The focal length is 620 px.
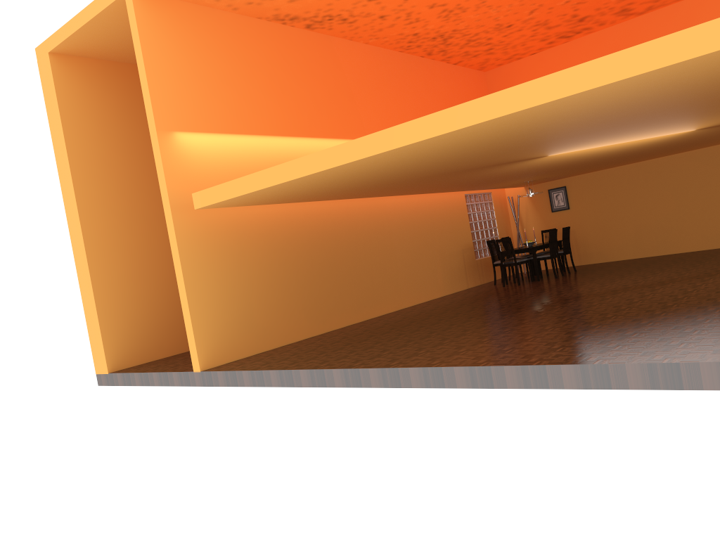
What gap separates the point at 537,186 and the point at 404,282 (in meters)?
4.25

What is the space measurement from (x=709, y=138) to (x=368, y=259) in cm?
514

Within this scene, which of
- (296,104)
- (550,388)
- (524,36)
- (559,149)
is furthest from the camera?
(524,36)

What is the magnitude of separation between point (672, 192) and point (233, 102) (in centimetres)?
776

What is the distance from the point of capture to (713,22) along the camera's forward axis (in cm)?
338

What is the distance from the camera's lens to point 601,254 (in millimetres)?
11806

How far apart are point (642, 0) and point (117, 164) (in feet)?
27.9

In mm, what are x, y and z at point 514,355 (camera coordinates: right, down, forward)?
(1175, 650, 4748)

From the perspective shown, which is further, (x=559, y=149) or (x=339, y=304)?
(x=339, y=304)

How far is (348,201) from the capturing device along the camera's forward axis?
9.03m

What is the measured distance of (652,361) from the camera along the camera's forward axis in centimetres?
384

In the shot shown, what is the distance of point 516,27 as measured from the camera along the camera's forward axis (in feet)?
33.8

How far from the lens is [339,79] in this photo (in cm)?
919

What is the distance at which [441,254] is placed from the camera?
35.3 ft

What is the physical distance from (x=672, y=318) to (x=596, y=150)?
3.27 meters

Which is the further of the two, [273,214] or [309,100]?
[309,100]

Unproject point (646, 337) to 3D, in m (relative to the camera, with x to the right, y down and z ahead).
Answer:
(2.09, 0.50, 4.55)

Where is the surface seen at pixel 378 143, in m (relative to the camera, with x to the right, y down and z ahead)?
(0.15, -0.99, 4.89)

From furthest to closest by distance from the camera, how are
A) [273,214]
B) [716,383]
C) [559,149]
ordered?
1. [273,214]
2. [559,149]
3. [716,383]

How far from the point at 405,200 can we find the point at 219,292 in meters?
4.05

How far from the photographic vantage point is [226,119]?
7.49 m

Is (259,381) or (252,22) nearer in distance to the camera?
(259,381)

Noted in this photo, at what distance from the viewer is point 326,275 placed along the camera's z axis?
8.50 metres
